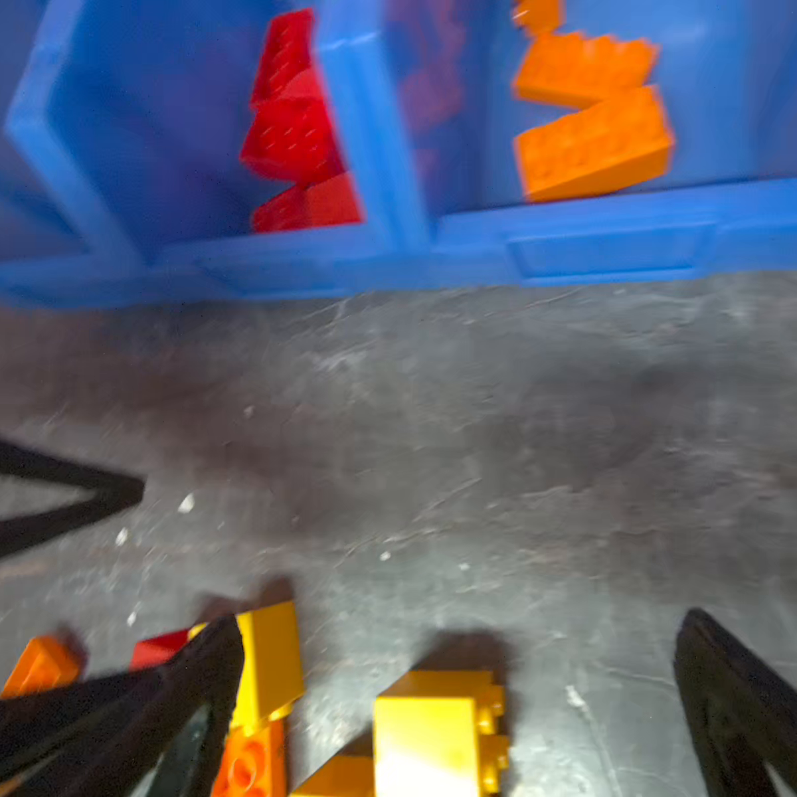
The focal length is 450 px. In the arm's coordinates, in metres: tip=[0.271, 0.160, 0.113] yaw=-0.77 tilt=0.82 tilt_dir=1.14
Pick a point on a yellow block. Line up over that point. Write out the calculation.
Yellow block: at (441, 748)
Spot straight below the gripper: (532, 587)
Gap right in the picture ≈ -0.029 m
Gap up in the picture ≈ -0.046 m
Picture right, in the arm's axes = (cos(yaw), sin(yaw)) = (cos(-0.77), sin(-0.77)) = (0.718, -0.696)
Picture up, in the arm's axes = (-sin(yaw), cos(yaw)) = (0.696, 0.718)
Move = gap right · picture right + gap up · picture up = -0.029 · (0.718, -0.696) + (-0.046) · (0.696, 0.718) = (-0.053, -0.013) m
New position = tip + move = (0.271, 0.160) + (-0.053, -0.013) = (0.218, 0.147) m
Distance to move = √((-0.053)² + (-0.013)²) = 0.055 m
Lined up already (within 0.02 m)? 0.055 ≥ 0.02, so no
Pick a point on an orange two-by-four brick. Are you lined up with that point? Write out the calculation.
Orange two-by-four brick: at (604, 147)
Spot straight below the gripper: (532, 587)
Gap right in the picture ≈ 0.047 m
Gap up in the picture ≈ 0.174 m
Picture right, in the arm's axes = (cos(yaw), sin(yaw)) = (cos(-0.77), sin(-0.77)) = (0.718, -0.696)
Picture up, in the arm's axes = (-sin(yaw), cos(yaw)) = (0.696, 0.718)
Move = gap right · picture right + gap up · picture up = 0.047 · (0.718, -0.696) + 0.174 · (0.696, 0.718) = (0.155, 0.092) m
New position = tip + move = (0.271, 0.160) + (0.155, 0.092) = (0.426, 0.252) m
Distance to move = √(0.155² + 0.092²) = 0.180 m
Lined up (within 0.02 m)? 0.180 ≥ 0.02, so no
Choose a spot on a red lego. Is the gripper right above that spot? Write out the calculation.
Red lego: at (281, 214)
Spot straight below the gripper: (532, 587)
Gap right in the picture ≈ -0.124 m
Gap up in the picture ≈ 0.182 m
Picture right, in the arm's axes = (cos(yaw), sin(yaw)) = (cos(-0.77), sin(-0.77)) = (0.718, -0.696)
Picture up, in the arm's axes = (-sin(yaw), cos(yaw)) = (0.696, 0.718)
Move = gap right · picture right + gap up · picture up = -0.124 · (0.718, -0.696) + 0.182 · (0.696, 0.718) = (0.038, 0.217) m
New position = tip + move = (0.271, 0.160) + (0.038, 0.217) = (0.309, 0.377) m
Distance to move = √(0.038² + 0.217²) = 0.220 m
Lined up (within 0.02 m)? 0.220 ≥ 0.02, so no
